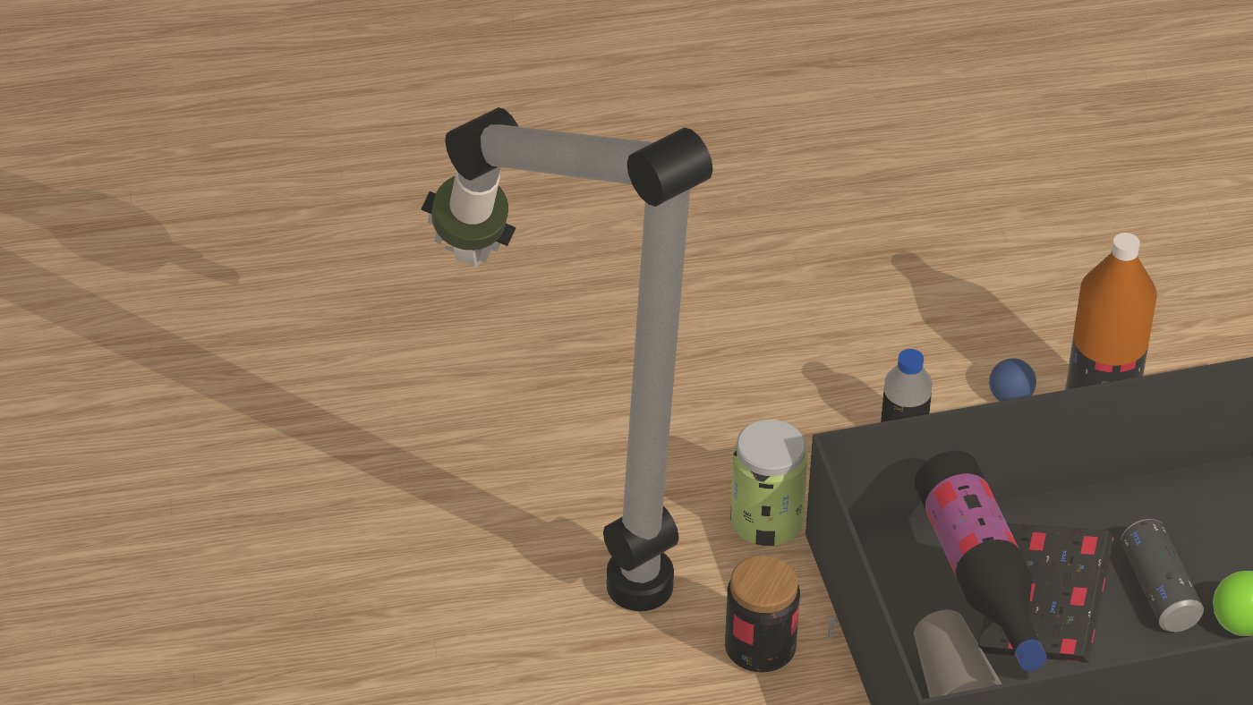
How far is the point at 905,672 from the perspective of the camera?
350.0cm

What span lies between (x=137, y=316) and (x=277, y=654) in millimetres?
582

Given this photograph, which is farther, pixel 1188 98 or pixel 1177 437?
pixel 1188 98

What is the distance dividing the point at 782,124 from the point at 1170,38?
22.27 inches

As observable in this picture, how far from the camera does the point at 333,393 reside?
4010 millimetres

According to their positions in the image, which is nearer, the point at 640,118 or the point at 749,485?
the point at 749,485

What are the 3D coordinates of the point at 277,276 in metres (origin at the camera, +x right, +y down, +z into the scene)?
(-0.439, -0.095, 4.153)

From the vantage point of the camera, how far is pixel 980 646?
364.9 cm

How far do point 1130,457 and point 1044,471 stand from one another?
0.107m

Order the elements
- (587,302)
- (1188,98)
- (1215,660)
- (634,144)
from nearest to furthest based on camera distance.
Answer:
(634,144)
(1215,660)
(587,302)
(1188,98)

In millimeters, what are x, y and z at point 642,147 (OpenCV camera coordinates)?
(16, -206, 3311)

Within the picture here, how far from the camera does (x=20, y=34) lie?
176.46 inches

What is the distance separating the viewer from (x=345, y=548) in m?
3.833

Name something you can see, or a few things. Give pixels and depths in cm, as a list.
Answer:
- cup (951, 655): 362.6 cm
- jar (769, 482): 375.8 cm

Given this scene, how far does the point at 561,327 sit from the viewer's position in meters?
4.095

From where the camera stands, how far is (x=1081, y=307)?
3817 mm

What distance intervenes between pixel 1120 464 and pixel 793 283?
0.502 metres

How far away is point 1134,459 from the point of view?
12.794 ft
